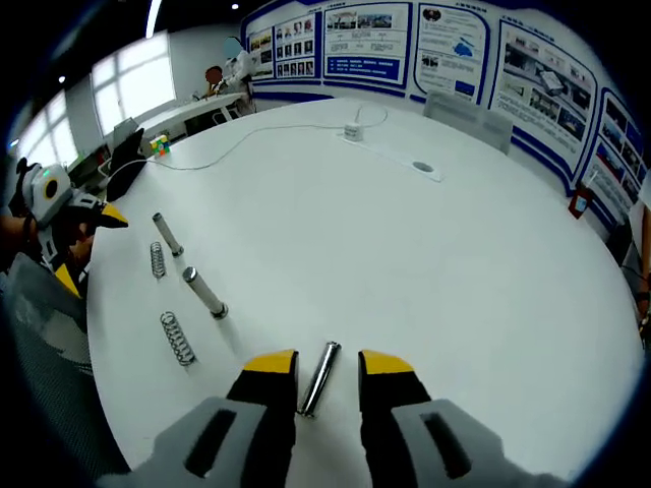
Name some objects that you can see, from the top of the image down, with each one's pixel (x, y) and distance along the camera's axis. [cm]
gray chair: [491, 128], 61.7 cm
white power adapter: [353, 131], 39.9 cm
metal pin: [158, 219], 16.5 cm
metal spring: [158, 264], 18.7 cm
metal pin: [218, 308], 15.5 cm
metal spring: [178, 342], 14.0 cm
metal pin: [313, 392], 12.0 cm

